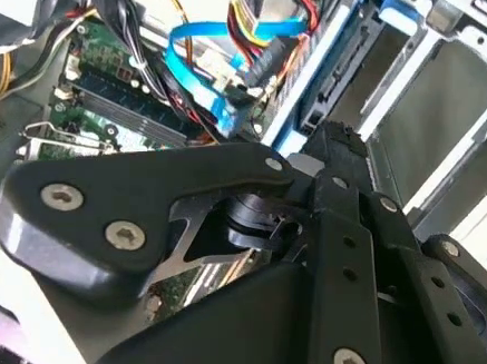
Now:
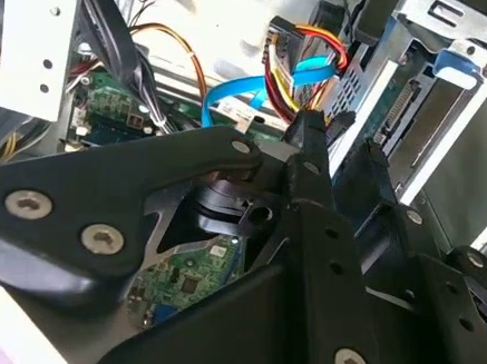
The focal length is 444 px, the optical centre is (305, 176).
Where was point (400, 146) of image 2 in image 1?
[349, 91]
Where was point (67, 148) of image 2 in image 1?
[58, 94]
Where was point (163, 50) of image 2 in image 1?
[157, 9]
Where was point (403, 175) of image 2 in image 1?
[352, 122]
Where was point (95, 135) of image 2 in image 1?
[83, 81]
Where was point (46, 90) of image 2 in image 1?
out of view
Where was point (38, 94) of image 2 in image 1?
out of view
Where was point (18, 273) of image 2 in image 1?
moved
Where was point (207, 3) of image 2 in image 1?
out of view
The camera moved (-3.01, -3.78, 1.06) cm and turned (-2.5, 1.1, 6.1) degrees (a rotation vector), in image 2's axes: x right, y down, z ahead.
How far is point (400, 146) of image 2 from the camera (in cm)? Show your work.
Match in image 1: (349, 91)
Lens distortion: small
Corrected for the turn = (349, 91) rotated by (2.5, -1.1, -6.1) degrees = (330, 67)
Shift in y = 67 - 146 = -79 px
Pixels from centre = 67 - 176 = -109 px
Depth = (focal length × move down - pixels from centre × move ahead) / shift = (444 × (-3.78) - (-109) × 1.06) / (-79) = (-1678.32 - (-115.54)) / (-79) = -1562.78 / (-79) = 19.8 cm
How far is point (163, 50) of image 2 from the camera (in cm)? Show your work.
Match in image 1: (157, 9)
Lens distortion: small
Corrected for the turn = (157, 9) rotated by (2.5, -1.1, -6.1) degrees = (126, 3)
Shift in y = 3 - 50 = -47 px
Pixels from centre = 3 - 176 = -173 px
Depth = (focal length × move down - pixels from centre × move ahead) / shift = (444 × (-3.78) - (-173) × 1.06) / (-47) = (-1678.32 - (-183.38)) / (-47) = -1494.94 / (-47) = 31.8 cm
